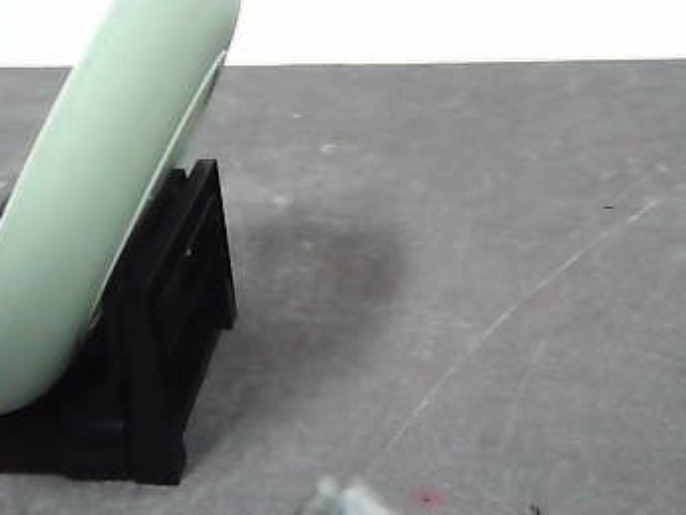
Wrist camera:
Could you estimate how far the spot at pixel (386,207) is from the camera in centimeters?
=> 51.7
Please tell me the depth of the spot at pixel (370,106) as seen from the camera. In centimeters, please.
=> 66.7
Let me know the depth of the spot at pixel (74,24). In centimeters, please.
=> 77.6
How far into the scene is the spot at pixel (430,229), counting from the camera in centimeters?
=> 48.8
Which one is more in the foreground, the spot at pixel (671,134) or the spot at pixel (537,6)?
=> spot at pixel (671,134)
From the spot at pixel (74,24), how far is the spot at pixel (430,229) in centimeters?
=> 43.5
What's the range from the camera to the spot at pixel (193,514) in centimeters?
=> 30.2
